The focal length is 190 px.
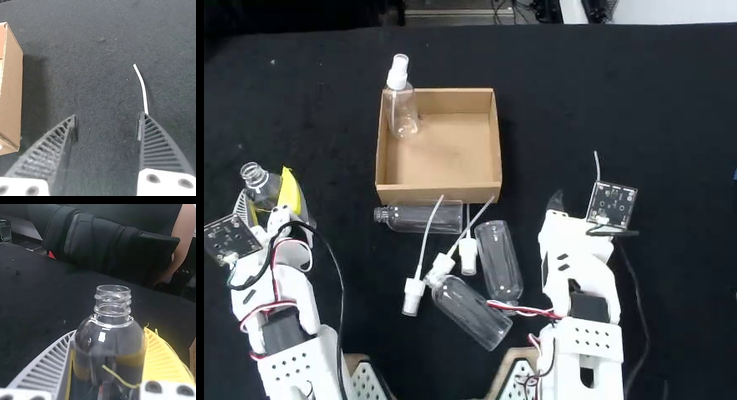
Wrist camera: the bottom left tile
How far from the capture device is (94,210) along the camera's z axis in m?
0.563

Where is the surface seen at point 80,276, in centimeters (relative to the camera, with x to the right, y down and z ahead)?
(-4.7, -6.8, 49.2)

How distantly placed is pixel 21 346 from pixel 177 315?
0.994ft

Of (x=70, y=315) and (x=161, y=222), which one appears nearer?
(x=70, y=315)

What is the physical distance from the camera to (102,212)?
0.560 meters

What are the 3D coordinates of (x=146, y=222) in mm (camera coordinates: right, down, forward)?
(147, -241, 560)

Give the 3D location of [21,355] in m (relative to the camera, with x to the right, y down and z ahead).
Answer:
(-0.110, 0.077, 0.273)

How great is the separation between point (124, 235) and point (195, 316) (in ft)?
0.986

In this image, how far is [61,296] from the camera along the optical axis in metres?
0.406

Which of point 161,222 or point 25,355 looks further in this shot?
point 161,222

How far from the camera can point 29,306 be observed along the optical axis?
363 mm

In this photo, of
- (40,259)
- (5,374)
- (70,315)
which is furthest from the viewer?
(40,259)

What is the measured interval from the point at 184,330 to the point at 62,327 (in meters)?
0.230

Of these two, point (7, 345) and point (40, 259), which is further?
point (40, 259)

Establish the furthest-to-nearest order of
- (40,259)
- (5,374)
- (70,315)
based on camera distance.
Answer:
(40,259) → (70,315) → (5,374)

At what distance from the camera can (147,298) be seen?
425mm

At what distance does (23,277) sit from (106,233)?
0.268 meters

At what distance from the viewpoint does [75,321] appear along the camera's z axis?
346mm

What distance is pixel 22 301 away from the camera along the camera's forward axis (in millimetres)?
372

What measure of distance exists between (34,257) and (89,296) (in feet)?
0.741

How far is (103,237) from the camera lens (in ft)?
1.814

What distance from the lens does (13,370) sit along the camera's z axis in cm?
25.4

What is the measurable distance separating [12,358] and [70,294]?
18.8 centimetres
